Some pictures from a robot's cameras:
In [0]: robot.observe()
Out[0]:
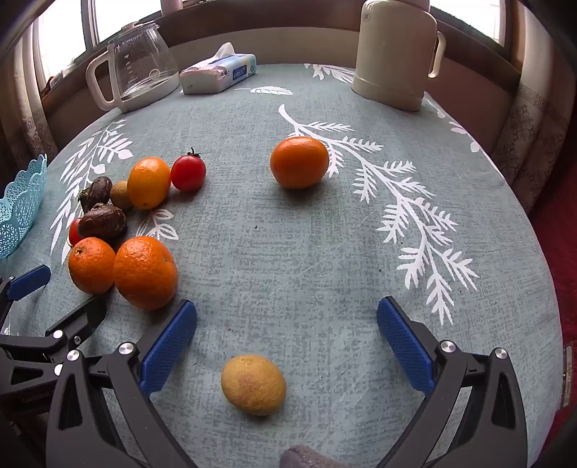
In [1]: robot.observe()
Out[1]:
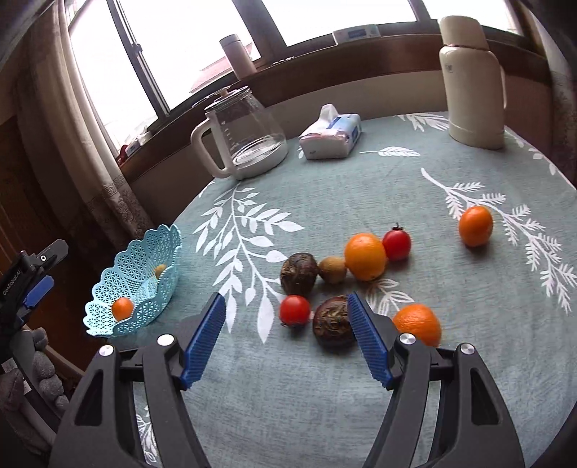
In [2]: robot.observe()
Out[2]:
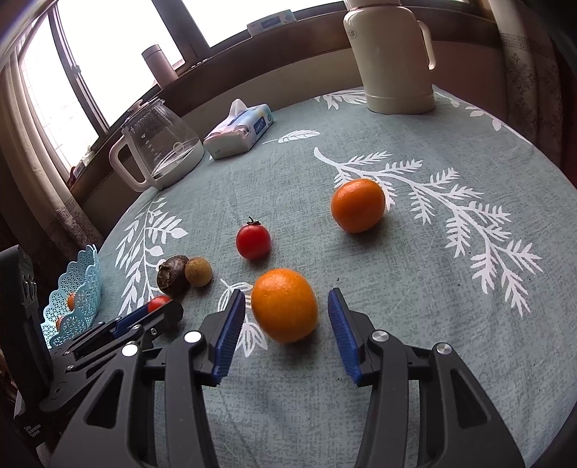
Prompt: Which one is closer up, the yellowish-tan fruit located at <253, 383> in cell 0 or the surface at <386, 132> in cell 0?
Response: the yellowish-tan fruit located at <253, 383> in cell 0

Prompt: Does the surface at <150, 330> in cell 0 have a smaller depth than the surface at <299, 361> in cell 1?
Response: yes

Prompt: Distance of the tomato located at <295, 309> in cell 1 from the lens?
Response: 17.6cm

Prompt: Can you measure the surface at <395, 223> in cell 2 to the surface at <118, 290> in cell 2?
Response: 34.9cm

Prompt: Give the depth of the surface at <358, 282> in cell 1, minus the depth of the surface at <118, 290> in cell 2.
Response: -5.1cm

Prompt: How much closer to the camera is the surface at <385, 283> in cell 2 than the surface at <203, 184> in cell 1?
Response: 68.8cm

